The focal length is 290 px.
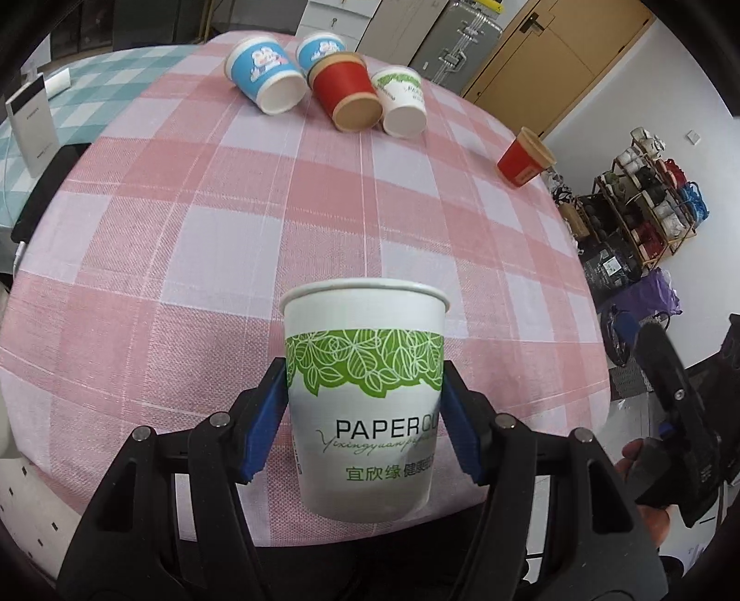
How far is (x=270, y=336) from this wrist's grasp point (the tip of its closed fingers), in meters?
0.068

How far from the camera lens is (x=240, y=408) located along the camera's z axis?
91mm

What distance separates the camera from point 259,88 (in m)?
0.216

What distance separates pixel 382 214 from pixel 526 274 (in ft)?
0.646

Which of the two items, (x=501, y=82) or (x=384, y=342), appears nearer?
(x=384, y=342)

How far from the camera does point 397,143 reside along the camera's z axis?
0.313m

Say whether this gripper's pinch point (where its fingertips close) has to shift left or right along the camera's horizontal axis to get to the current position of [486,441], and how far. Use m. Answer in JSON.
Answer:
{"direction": "right", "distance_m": 0.038}

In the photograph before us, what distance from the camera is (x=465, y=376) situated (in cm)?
21.0

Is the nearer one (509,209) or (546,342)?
(546,342)

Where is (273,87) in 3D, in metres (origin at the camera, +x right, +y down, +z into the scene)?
(-0.089, -0.203, 0.218)

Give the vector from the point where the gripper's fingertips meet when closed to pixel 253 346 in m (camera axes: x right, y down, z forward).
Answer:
(-0.066, -0.002, 0.030)

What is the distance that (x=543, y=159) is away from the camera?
0.329m

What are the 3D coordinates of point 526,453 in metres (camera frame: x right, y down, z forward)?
(0.047, 0.047, 0.063)

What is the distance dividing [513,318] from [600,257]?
1561mm

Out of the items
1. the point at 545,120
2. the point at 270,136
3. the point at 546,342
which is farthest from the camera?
the point at 545,120

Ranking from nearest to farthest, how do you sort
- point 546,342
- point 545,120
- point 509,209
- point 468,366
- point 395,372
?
1. point 395,372
2. point 468,366
3. point 546,342
4. point 509,209
5. point 545,120

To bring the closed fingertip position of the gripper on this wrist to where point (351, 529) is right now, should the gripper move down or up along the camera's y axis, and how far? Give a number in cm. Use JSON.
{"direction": "down", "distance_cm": 11.3}

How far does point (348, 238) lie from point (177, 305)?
0.446 ft

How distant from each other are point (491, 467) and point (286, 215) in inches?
8.06

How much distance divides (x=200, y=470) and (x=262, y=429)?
0.107 ft

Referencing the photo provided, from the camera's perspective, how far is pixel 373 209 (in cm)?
24.6

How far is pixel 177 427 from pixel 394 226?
22.6cm

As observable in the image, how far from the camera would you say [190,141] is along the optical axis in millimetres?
202

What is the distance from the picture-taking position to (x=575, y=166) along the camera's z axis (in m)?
2.035

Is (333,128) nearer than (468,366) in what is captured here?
No

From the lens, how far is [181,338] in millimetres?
144

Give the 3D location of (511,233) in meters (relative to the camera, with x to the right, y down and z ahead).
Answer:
(0.193, -0.077, 0.329)
